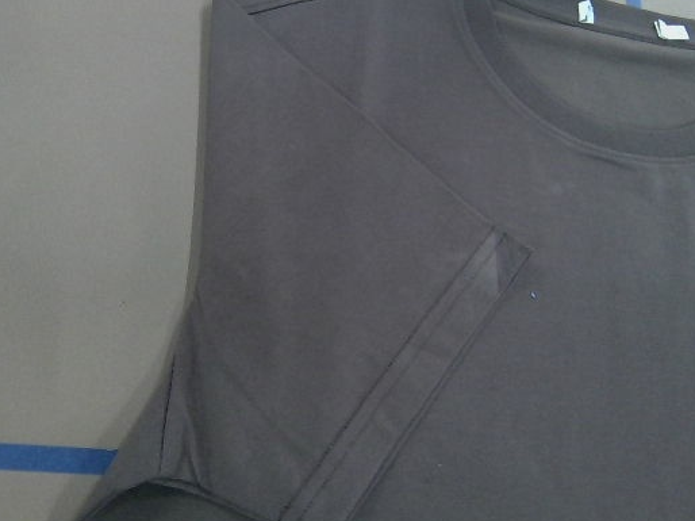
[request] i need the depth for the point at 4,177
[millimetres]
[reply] 278 millimetres
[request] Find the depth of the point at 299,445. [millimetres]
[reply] 274 millimetres
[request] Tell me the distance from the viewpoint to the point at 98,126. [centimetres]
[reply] 29.3 centimetres
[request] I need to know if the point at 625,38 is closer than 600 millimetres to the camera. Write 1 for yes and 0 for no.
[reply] 1
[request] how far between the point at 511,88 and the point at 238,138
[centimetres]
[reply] 15.1 centimetres
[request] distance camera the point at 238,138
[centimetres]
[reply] 30.5 centimetres
